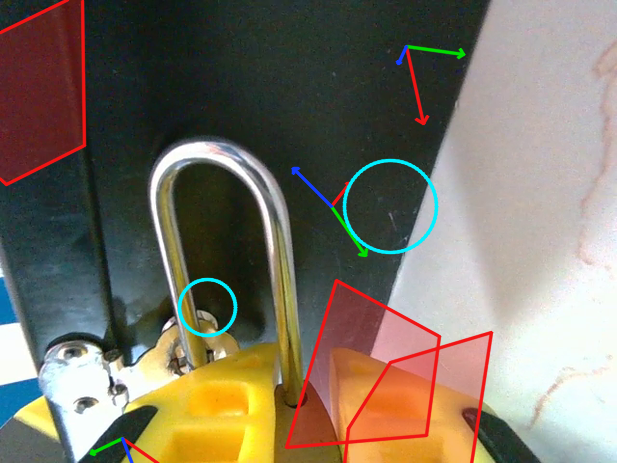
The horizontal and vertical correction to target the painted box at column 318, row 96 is 0.1 cm right and 6.2 cm up.
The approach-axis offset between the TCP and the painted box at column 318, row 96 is 1.1 cm.
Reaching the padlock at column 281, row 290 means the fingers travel 0.6 cm left, 2.7 cm up and 0.5 cm back.
